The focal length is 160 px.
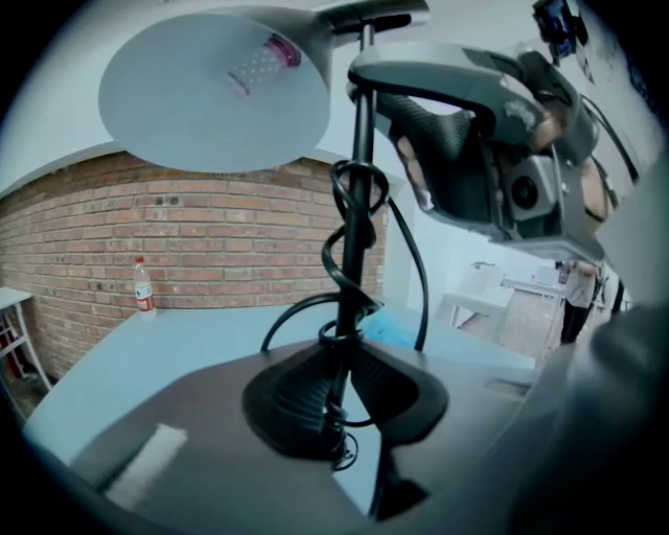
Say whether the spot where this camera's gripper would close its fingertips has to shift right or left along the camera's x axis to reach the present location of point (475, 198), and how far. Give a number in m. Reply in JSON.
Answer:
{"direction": "right", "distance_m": 0.083}

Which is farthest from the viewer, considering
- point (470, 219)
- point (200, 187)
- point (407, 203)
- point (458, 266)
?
point (458, 266)

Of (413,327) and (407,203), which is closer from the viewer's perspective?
(413,327)

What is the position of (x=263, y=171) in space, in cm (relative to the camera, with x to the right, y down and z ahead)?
(-29.8, -39.2, 57.5)

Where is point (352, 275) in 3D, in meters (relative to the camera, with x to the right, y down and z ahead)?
(0.011, 0.007, 0.097)

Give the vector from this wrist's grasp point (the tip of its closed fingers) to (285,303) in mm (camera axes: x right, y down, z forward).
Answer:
(-232, 125, 586)

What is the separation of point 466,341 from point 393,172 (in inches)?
31.69

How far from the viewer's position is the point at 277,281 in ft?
2.195

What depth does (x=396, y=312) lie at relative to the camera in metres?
0.678

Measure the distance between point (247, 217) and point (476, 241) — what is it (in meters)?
1.783

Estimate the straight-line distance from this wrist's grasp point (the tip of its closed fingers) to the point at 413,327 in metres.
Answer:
0.551

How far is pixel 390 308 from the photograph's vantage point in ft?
2.371

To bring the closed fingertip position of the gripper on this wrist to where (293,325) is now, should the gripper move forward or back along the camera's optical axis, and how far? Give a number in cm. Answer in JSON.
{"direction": "forward", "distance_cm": 42.1}

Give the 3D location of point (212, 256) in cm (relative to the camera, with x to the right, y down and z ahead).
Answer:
(-48.7, -3.3, 53.8)

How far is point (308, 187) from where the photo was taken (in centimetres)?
67.0

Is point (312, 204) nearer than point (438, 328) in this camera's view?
No

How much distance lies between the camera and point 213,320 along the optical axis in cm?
47.8

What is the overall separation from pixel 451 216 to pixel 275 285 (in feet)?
2.228

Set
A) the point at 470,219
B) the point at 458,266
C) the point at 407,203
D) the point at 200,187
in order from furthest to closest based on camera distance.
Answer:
the point at 458,266 → the point at 407,203 → the point at 200,187 → the point at 470,219

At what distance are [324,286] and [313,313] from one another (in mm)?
173

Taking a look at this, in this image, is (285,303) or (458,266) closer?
(285,303)

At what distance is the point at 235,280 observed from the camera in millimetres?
590

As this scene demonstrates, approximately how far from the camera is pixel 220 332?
41.6 cm

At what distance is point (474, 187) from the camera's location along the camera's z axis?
2.96 inches

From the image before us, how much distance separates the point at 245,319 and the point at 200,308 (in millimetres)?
233

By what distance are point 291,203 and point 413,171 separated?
0.641 metres

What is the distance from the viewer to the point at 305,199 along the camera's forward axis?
674mm
